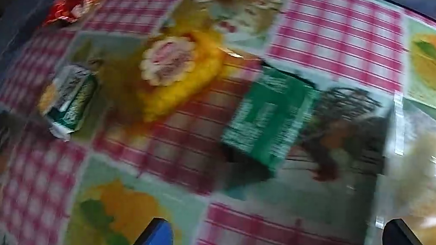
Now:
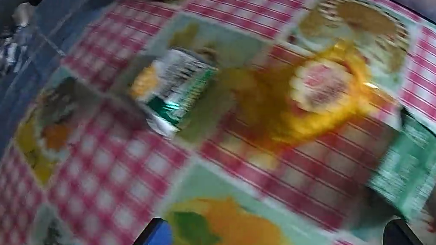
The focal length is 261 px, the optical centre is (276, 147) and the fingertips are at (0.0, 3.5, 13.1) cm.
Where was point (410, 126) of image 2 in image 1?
[266, 75]
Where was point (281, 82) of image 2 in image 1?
[133, 67]
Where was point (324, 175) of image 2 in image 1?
[192, 142]
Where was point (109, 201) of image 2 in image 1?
[37, 207]
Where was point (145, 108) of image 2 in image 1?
[47, 119]
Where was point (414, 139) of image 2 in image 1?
[270, 87]
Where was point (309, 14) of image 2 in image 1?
[182, 3]
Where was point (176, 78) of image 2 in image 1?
[67, 88]
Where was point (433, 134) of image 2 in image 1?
[297, 77]
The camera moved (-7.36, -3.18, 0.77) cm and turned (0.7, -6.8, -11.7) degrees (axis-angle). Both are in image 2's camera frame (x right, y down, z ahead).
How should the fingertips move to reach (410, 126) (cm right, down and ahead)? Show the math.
Match in image 1: (266, 75)
Lens distortion: too large to triangulate
Estimated depth ≈ 17.2 cm
Right of the camera ≈ 9.8 cm
Down from the camera ≈ -1.6 cm
Offset = (right, down, depth) - fingertips = (9.8, -1.6, 17.2) - (0.0, 3.5, 13.1) = (9.8, -5.1, 4.1) cm
Would closing now pinch that exact spot? no
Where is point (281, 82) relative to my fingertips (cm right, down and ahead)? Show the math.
Match in image 1: (133, 67)
Lens distortion: too large to triangulate
Estimated depth ≈ 16.5 cm
Right of the camera = (x - centre x) * depth / focal length = (281 - 276) * 16.5 / 261 = 0.3 cm
Down from the camera = (y - centre y) * depth / focal length = (82 - 147) * 16.5 / 261 = -4.1 cm
Offset = (right, down, depth) - fingertips = (0.3, -4.1, 16.5) - (0.0, 3.5, 13.1) = (0.3, -7.6, 3.4) cm
Would closing now pinch that exact spot? no
